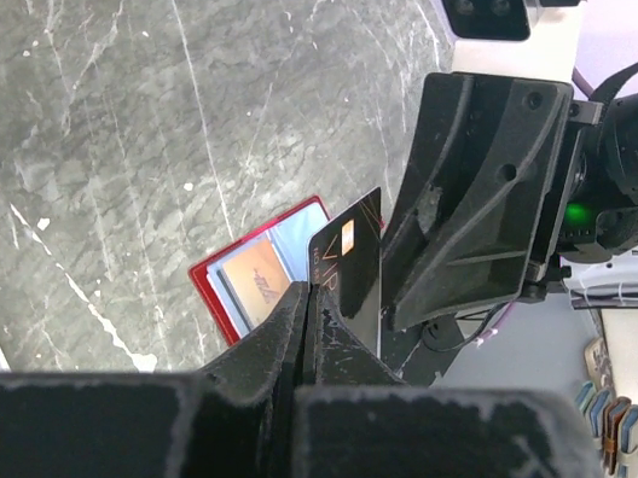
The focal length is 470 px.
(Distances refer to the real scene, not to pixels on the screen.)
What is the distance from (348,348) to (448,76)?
171 mm

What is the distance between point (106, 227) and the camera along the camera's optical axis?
35.5 cm

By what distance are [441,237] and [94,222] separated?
0.867ft

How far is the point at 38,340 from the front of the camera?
1.041ft

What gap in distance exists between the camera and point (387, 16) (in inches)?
23.63

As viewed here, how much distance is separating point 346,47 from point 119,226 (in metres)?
0.334

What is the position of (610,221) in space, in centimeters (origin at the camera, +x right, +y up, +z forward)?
(17.1, 1.0, 27.1)

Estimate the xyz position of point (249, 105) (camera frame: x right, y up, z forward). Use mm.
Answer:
(-66, 126, 448)

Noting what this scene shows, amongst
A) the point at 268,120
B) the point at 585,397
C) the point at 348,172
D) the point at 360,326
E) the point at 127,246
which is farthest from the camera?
the point at 585,397

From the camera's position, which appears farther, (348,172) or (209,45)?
(348,172)

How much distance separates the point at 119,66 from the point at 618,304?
2.626 feet

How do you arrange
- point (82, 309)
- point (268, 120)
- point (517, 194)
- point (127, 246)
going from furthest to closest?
point (268, 120)
point (127, 246)
point (82, 309)
point (517, 194)

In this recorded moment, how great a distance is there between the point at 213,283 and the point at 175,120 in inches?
5.54

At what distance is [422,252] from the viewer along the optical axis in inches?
8.32

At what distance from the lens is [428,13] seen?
659mm

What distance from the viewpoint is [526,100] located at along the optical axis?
0.656 feet

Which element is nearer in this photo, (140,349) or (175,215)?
(140,349)

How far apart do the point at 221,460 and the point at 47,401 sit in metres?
0.020

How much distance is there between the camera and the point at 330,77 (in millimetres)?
521

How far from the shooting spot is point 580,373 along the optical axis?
31.94 inches

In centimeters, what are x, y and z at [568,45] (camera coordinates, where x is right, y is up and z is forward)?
(11.3, 8.8, 20.8)

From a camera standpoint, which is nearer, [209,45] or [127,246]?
[127,246]

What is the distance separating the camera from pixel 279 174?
1.509 feet
